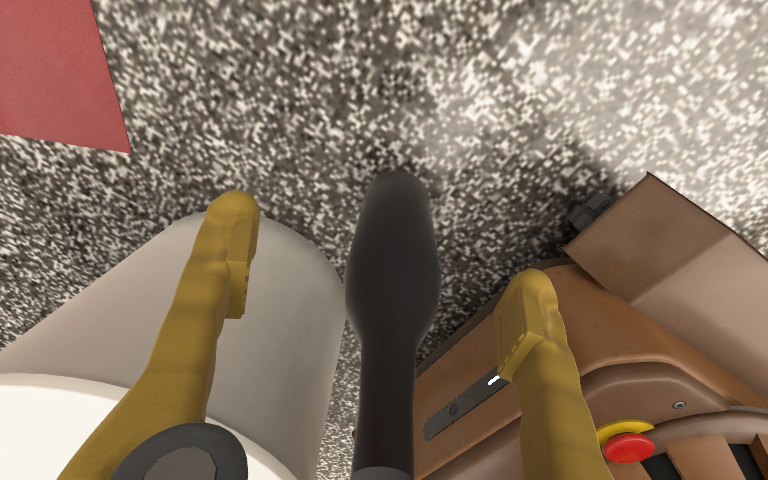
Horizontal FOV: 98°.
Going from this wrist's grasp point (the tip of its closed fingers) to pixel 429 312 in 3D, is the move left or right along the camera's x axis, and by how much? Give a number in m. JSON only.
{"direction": "right", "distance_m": 0.027}

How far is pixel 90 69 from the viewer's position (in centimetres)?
32.1

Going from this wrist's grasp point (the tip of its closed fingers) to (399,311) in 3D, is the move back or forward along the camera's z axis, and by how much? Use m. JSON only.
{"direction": "forward", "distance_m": 0.055}

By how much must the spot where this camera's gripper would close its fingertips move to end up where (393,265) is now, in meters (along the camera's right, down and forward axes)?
(0.005, 0.008, 0.073)

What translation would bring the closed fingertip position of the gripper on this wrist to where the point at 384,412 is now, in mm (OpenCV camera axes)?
(-1, 66, 9)

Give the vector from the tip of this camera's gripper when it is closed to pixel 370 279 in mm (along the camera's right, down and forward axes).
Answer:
(-9, 16, 69)

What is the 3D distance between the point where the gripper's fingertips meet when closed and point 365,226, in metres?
0.127

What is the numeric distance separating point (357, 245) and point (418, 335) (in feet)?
0.266

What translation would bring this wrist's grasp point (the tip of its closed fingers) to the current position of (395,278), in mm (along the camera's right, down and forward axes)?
(6, 15, 66)

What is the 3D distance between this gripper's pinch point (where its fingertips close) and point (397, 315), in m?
0.064

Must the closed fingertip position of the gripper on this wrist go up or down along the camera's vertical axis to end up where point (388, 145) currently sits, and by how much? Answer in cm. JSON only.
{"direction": "up", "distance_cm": 10.6}

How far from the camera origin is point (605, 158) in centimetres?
33.9

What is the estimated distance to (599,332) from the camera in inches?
9.69

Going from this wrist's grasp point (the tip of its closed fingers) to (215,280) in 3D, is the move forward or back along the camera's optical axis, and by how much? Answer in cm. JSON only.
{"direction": "back", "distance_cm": 5.0}

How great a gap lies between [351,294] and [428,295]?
0.158ft

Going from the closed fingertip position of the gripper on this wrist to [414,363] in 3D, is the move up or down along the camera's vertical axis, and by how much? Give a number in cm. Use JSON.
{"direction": "down", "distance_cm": 5.7}

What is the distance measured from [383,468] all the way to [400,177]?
256 millimetres

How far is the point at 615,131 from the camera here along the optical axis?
0.325 metres

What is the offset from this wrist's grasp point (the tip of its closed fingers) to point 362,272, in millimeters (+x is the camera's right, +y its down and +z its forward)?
(-14, 12, 77)

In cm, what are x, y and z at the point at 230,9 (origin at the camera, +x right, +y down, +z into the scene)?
(-13.4, -20.1, 29.1)
